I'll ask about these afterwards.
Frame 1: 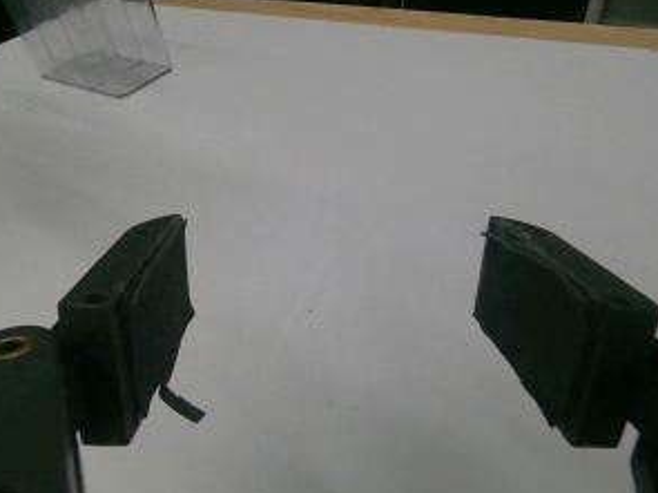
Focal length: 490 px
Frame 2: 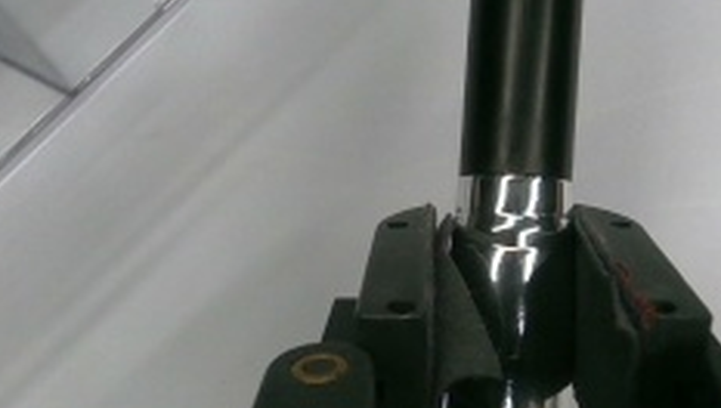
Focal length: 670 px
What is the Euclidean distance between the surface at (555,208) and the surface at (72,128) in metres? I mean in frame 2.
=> 0.130
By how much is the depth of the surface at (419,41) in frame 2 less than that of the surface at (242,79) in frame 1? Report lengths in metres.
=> 0.205
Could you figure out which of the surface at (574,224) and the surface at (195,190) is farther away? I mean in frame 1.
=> surface at (195,190)
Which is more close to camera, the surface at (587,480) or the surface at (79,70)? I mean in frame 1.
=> surface at (587,480)
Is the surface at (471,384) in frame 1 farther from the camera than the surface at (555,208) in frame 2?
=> Yes
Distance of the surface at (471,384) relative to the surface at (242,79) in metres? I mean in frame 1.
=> 0.289
